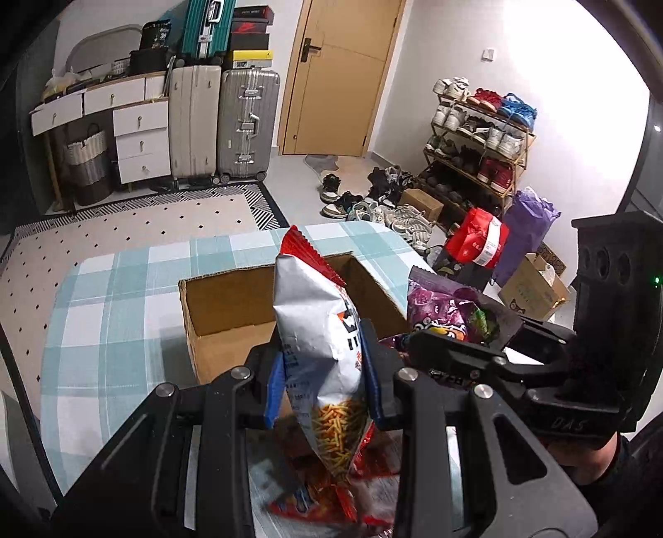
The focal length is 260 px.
From the lens, the point at 120,308 is about 11.4 inches away.
The z-distance from the camera to the point at 457,102 is 52.4 inches.
The direct distance between the point at 177,76 and the point at 245,285 works out to 58.5 inches.
The point at 352,53 sits 69.3 inches from the camera.
The point at 177,228 appears at a camera distance of 45.1 inches.
Comparing how far the point at 531,157 and the point at 177,76 are from the camera, the nearer is the point at 177,76.
The point at 245,285 has a depth from the camera of 11.0 inches.
The real-world distance between the point at 120,308 and the point at 352,53 is approximately 101.6 inches.
